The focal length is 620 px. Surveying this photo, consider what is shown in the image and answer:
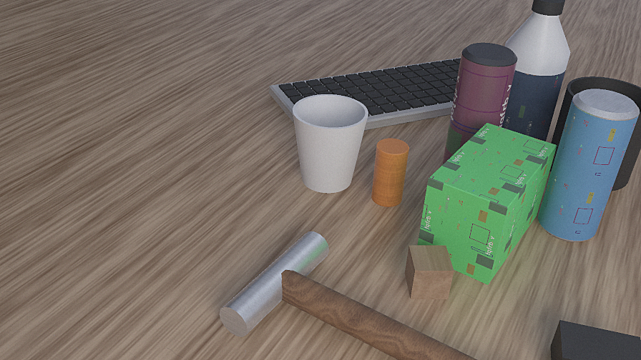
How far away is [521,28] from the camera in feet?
2.098

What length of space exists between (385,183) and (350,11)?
0.591 meters

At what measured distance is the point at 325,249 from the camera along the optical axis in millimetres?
522

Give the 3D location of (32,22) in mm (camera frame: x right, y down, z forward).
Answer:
(-459, -252, 987)

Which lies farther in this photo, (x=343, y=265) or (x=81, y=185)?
(x=81, y=185)

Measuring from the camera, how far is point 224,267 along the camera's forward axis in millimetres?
524

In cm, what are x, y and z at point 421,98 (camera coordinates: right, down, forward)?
(12.6, -10.1, 77.3)

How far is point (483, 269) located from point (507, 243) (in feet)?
0.111

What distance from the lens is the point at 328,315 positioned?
0.459m

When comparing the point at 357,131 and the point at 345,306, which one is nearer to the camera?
the point at 345,306

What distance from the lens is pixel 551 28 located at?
0.622m

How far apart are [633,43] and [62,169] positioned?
89.6cm

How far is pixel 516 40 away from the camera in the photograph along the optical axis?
0.640 m

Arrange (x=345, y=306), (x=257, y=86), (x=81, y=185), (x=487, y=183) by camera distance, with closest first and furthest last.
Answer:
(x=345, y=306)
(x=487, y=183)
(x=81, y=185)
(x=257, y=86)

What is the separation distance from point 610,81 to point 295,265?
1.347ft

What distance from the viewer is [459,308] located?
49.4 centimetres

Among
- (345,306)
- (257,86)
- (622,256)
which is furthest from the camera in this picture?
(257,86)

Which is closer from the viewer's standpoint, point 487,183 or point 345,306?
point 345,306

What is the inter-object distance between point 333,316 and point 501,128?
0.822ft

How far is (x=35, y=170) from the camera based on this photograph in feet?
2.083

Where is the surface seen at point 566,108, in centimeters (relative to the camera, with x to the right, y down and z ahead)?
(25.3, -7.3, 63.5)

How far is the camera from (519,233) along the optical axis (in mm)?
558

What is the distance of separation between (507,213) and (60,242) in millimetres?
379
